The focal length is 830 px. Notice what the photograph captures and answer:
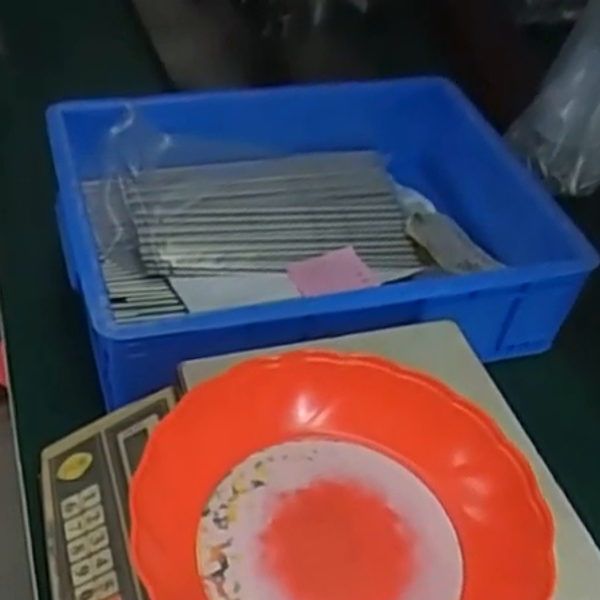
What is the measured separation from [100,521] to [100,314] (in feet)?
0.457

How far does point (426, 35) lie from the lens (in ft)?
3.524

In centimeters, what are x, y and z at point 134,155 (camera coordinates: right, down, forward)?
(-14.7, -12.8, 73.7)

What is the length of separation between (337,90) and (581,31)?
0.874 feet

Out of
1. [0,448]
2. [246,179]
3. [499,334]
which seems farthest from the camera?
[0,448]

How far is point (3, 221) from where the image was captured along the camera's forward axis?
28.39 inches

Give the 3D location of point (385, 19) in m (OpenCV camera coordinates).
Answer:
(0.112, -0.369, 1.111)

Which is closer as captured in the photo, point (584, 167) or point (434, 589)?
point (434, 589)

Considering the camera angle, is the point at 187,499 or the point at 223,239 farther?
the point at 223,239

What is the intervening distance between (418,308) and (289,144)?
0.250 meters

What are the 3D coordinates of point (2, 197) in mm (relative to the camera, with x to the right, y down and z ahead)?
(-258, -89, 715)

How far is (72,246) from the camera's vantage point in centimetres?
62.6

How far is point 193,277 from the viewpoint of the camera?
706mm

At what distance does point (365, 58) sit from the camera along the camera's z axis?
104.7cm

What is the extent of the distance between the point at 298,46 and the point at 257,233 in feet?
1.153

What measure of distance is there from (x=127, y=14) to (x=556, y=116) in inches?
24.08

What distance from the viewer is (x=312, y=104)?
78.4cm

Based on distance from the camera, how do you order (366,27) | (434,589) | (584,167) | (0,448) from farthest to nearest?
(0,448), (366,27), (584,167), (434,589)

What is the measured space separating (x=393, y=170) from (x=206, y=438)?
0.456 meters

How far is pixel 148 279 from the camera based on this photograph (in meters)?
0.706

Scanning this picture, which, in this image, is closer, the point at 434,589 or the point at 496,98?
the point at 434,589

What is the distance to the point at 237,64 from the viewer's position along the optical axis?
995mm

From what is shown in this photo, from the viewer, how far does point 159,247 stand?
2.324 feet
